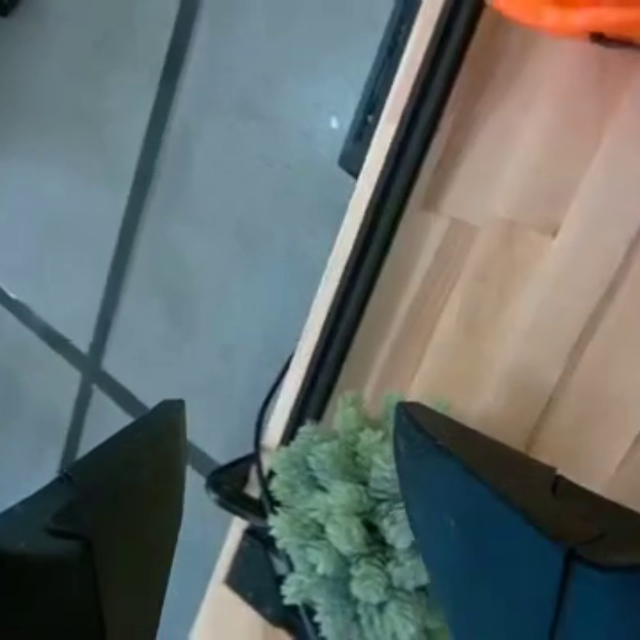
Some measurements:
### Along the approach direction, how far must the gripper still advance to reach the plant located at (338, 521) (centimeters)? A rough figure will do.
Along the gripper's pointing direction, the plant located at (338, 521) lies ahead of the fingertips by 15 centimeters.

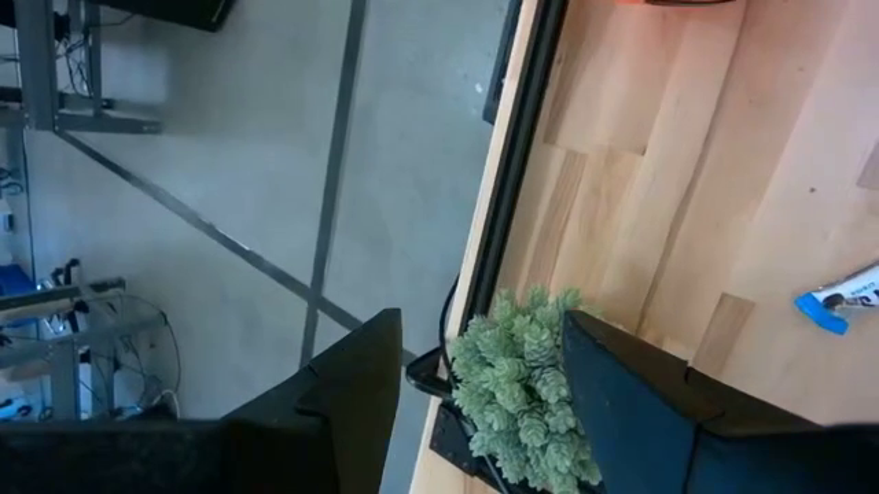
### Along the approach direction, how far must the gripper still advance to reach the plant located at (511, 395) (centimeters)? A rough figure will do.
Along the gripper's pointing direction, the plant located at (511, 395) lies ahead of the fingertips by 14 centimeters.

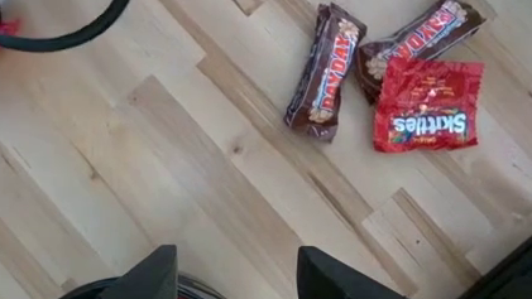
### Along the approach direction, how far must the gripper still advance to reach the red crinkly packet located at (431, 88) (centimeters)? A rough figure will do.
Along the gripper's pointing direction, the red crinkly packet located at (431, 88) lies ahead of the fingertips by 22 centimeters.

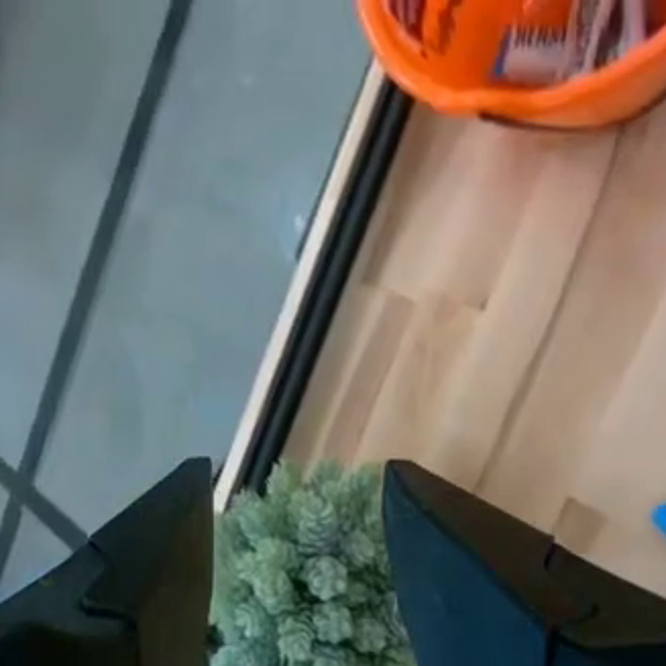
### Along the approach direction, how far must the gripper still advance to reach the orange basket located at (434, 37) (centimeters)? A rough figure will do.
Along the gripper's pointing direction, the orange basket located at (434, 37) lies ahead of the fingertips by 32 centimeters.

